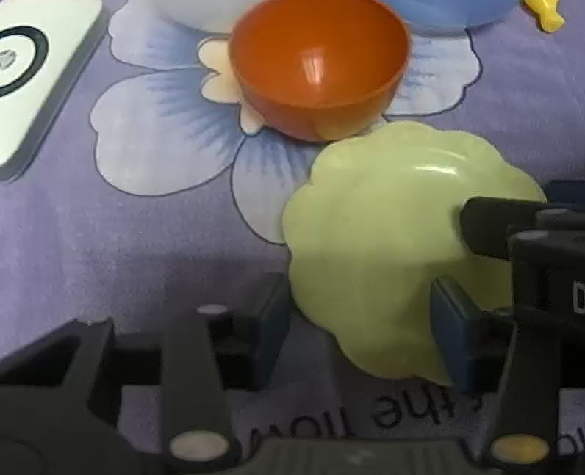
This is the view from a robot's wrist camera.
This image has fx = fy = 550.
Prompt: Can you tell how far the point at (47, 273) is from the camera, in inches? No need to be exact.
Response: 7 inches.

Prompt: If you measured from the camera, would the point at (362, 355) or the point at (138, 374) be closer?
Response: The point at (138, 374).

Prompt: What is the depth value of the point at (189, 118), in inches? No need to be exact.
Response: 8 inches.

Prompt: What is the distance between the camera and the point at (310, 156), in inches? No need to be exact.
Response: 8 inches.

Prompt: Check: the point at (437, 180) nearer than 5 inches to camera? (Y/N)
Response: N.

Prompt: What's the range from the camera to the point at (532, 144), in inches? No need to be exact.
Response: 8 inches.

